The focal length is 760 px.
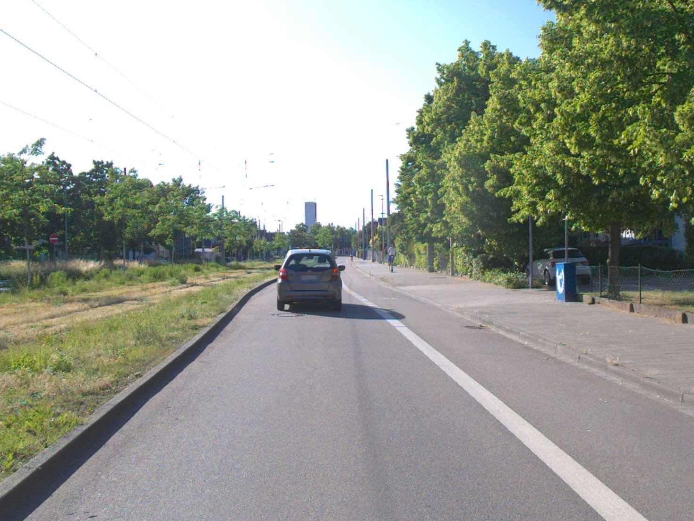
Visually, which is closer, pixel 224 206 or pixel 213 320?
pixel 213 320

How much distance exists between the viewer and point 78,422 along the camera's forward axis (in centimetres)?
612

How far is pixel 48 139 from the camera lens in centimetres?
3094

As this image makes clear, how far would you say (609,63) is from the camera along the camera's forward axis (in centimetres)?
1283

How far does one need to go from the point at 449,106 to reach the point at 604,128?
24.5 meters

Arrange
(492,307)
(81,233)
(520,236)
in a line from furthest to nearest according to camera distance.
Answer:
1. (81,233)
2. (520,236)
3. (492,307)

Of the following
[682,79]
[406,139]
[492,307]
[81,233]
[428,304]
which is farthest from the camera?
[81,233]

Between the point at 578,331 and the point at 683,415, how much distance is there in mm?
6137

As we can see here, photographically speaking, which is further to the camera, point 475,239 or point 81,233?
point 81,233

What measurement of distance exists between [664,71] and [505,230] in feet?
52.0

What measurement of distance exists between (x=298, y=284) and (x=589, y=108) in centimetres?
806

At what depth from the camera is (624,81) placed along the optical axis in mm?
13100

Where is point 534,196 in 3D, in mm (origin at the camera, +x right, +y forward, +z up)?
(4803, 19596, 1553)

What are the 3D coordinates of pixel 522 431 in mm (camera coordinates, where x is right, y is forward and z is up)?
(1486, 6509, -1380)

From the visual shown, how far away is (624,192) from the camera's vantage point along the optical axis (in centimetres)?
1774

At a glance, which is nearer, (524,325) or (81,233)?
(524,325)

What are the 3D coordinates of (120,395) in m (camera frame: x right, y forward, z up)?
(-2.16, 7.25, -1.22)

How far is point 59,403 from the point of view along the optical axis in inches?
263

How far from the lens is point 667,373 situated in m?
8.91

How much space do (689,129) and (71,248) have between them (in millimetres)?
69587

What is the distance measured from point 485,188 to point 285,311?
1266 cm

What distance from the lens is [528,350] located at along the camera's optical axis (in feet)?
39.3

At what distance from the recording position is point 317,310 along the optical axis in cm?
1920
